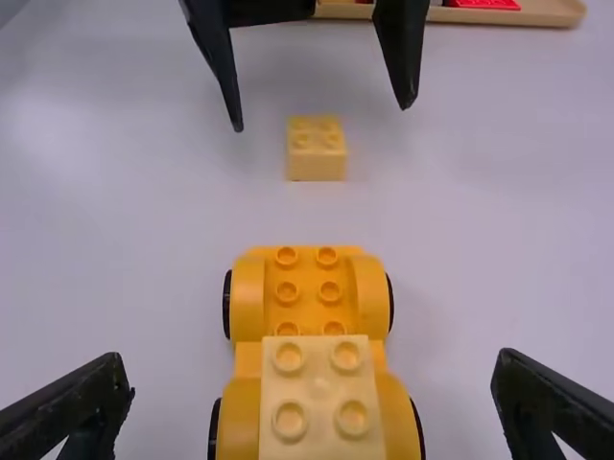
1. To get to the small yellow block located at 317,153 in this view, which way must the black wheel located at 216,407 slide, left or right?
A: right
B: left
A
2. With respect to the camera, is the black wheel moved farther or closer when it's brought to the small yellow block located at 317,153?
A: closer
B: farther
B
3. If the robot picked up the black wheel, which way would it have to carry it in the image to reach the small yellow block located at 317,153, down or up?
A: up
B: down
A
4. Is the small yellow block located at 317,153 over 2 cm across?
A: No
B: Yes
B
